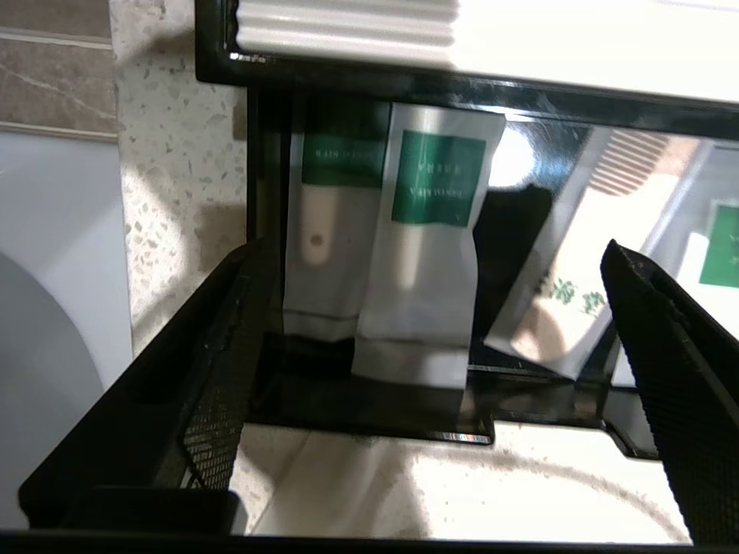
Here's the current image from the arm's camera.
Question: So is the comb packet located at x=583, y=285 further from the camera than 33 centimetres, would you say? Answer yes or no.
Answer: no

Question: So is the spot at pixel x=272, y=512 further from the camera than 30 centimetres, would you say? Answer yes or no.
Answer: no

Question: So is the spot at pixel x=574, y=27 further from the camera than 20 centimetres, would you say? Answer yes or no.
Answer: no

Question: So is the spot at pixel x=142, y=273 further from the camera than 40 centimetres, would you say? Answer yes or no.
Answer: no

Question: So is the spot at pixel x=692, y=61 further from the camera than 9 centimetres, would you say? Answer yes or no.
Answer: yes

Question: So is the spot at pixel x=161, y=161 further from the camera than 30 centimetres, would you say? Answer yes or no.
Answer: no

